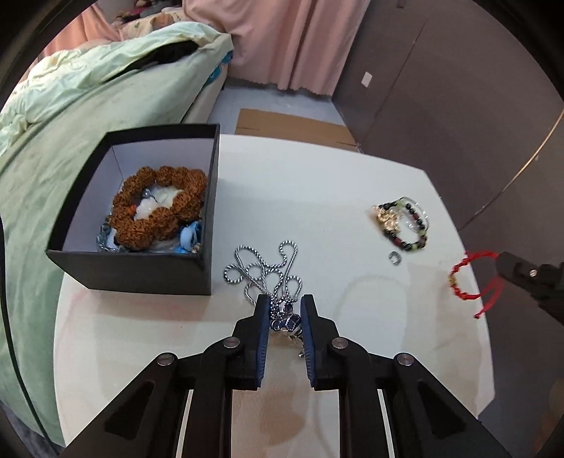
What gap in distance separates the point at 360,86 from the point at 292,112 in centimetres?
47.0

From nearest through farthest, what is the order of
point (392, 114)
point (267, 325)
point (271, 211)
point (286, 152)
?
1. point (267, 325)
2. point (271, 211)
3. point (286, 152)
4. point (392, 114)

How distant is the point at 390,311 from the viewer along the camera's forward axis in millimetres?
160

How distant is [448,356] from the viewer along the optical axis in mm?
145

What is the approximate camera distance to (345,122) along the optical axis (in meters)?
1.24

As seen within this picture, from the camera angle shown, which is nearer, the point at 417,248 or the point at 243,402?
the point at 243,402

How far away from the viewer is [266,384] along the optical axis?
117 millimetres

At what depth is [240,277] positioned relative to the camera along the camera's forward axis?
150 mm

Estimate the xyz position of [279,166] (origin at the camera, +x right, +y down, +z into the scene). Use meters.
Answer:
(-0.004, -0.081, 0.216)

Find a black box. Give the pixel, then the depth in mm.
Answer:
[141, 271], 97 mm

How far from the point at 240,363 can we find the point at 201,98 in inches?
32.55

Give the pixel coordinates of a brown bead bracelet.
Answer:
[159,208]

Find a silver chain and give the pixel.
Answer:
(263,273)

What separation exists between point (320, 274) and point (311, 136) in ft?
3.55

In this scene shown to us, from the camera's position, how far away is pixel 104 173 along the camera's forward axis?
0.12 m

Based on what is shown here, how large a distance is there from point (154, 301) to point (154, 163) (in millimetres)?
113

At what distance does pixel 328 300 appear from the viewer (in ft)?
0.51

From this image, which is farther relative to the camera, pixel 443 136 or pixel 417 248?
pixel 443 136

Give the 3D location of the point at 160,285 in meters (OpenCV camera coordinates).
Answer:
(-0.074, 0.024, 0.114)

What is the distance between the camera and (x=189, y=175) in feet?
0.50
